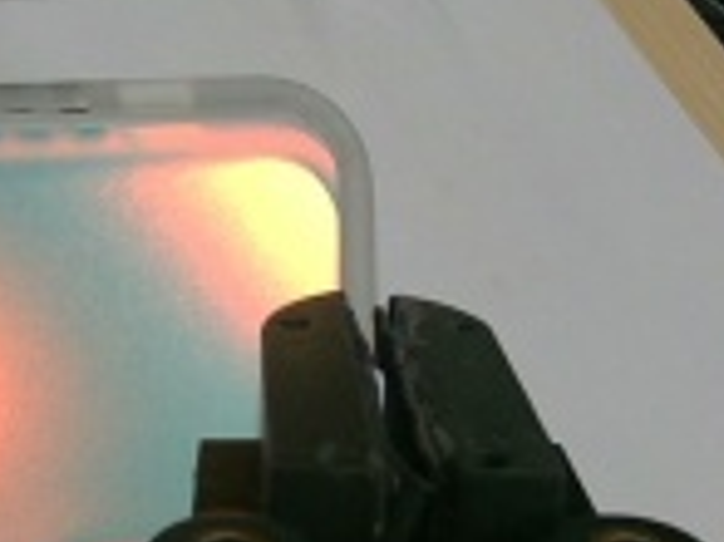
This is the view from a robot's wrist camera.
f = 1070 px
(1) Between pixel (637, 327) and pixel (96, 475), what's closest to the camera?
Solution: pixel (96, 475)
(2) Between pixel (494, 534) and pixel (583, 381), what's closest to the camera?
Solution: pixel (494, 534)
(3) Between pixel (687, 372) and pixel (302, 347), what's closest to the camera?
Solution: pixel (302, 347)
